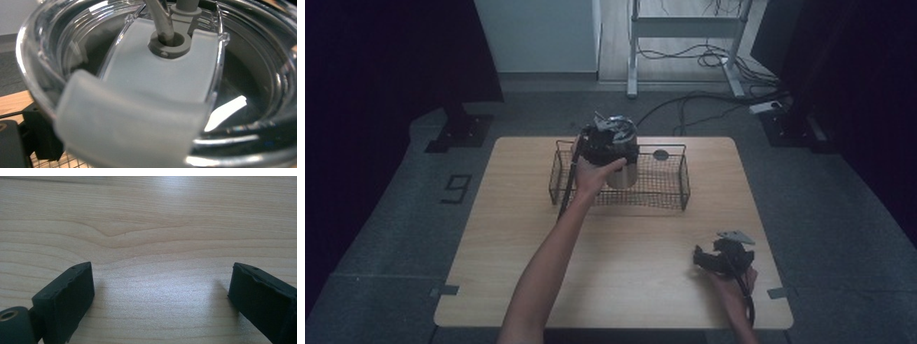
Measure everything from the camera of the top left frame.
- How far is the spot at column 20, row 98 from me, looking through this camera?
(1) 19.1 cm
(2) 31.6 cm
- (2)
